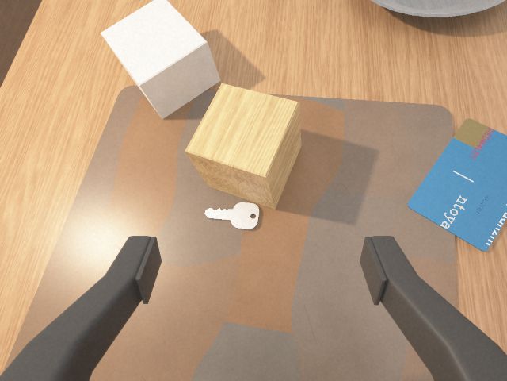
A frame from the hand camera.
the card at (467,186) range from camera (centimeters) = 23.1
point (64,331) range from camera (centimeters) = 8.9
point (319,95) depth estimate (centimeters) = 28.2
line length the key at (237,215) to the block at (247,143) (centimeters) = 6.1
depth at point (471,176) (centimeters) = 23.3
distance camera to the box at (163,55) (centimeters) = 26.2
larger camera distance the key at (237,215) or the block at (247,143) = key
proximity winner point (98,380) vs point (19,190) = point (98,380)
